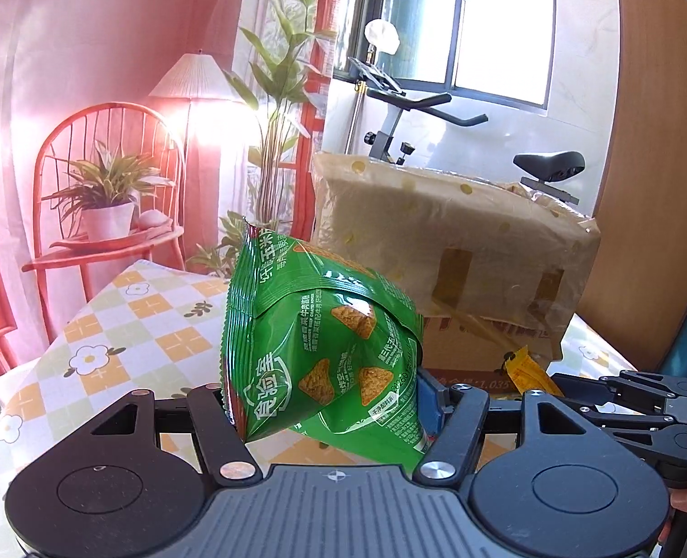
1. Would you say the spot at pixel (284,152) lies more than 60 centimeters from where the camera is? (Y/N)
Y
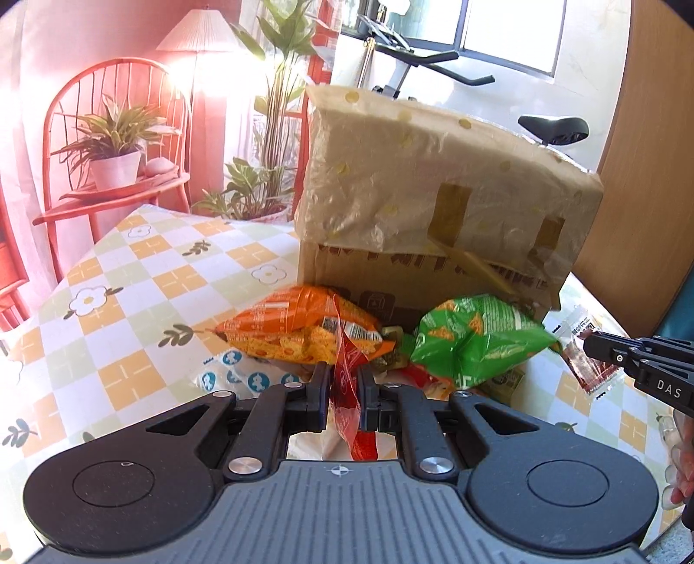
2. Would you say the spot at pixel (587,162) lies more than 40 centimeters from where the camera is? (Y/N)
Y
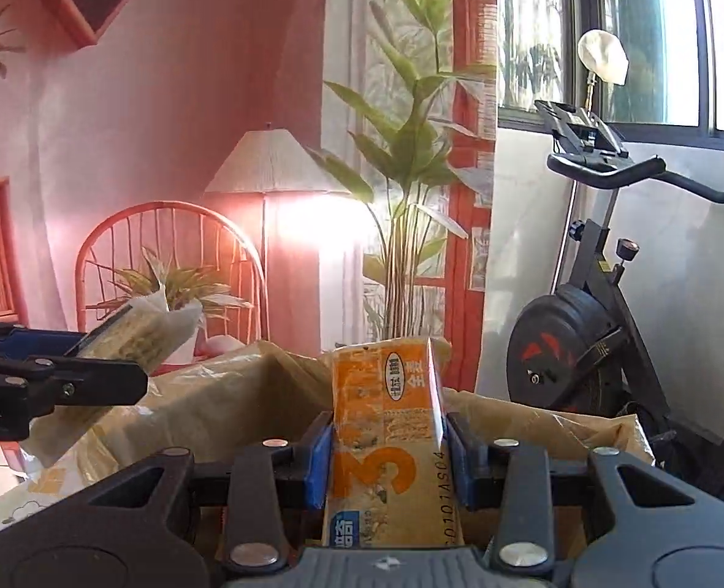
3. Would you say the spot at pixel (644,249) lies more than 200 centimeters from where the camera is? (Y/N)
N
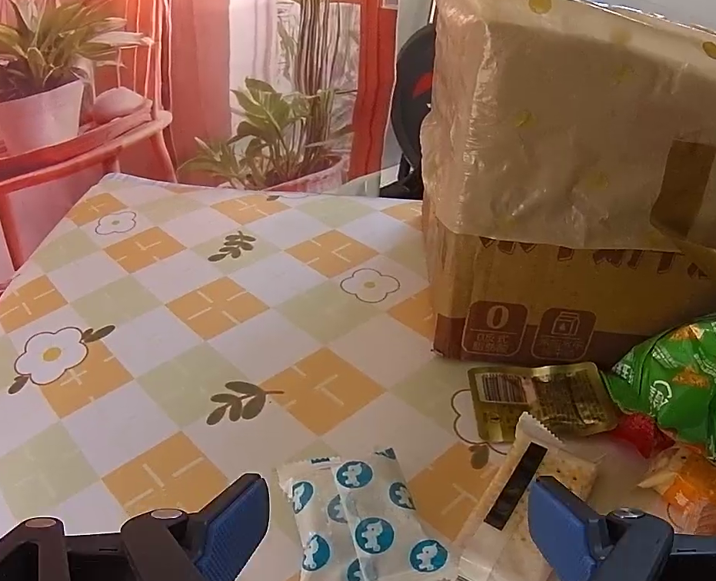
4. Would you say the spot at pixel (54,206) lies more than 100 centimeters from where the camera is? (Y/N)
N
